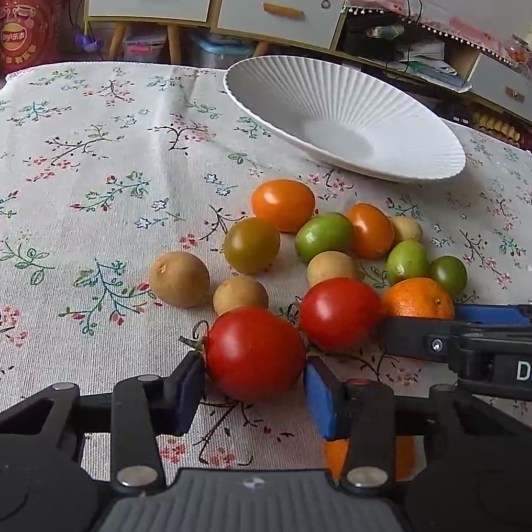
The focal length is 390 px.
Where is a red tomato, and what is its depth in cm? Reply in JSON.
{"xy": [255, 352], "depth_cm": 13.5}
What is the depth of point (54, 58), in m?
1.03
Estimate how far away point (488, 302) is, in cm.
23.2
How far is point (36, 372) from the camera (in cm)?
14.5
